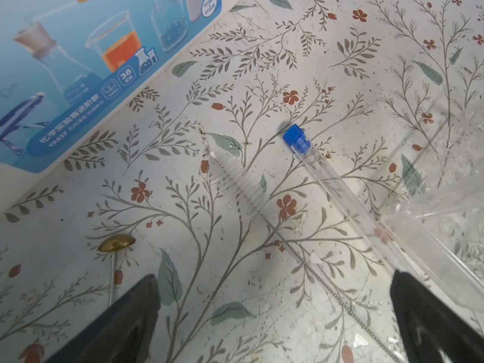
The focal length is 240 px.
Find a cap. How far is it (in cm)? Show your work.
Location: (295, 137)
Opposite edges: (287, 130), (307, 150)
Apparent size = √((307 - 287)² + (150 - 130)²) = 28 px
True size ≈ 2.2 cm
Depth = focal length · true size / apparent size = 240 · 2.2 / 28 = 18.9 cm
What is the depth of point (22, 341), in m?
0.137
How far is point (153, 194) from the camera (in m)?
0.172
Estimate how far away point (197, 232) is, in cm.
16.6
